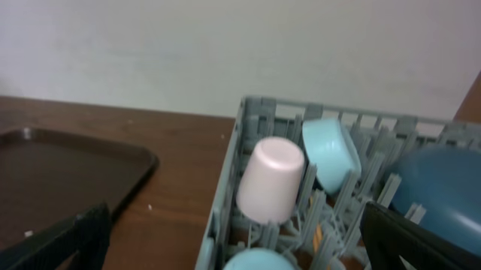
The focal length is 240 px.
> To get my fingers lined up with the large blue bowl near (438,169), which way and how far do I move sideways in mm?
Right by 255 millimetres.
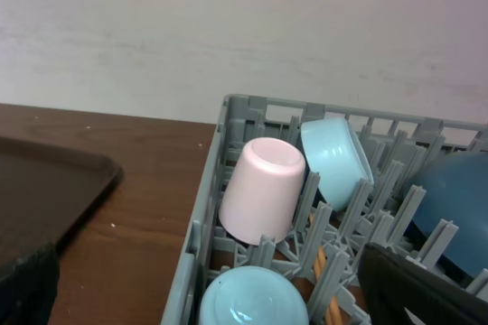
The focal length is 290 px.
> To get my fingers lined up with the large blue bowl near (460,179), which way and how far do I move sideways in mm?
Right by 256 millimetres.
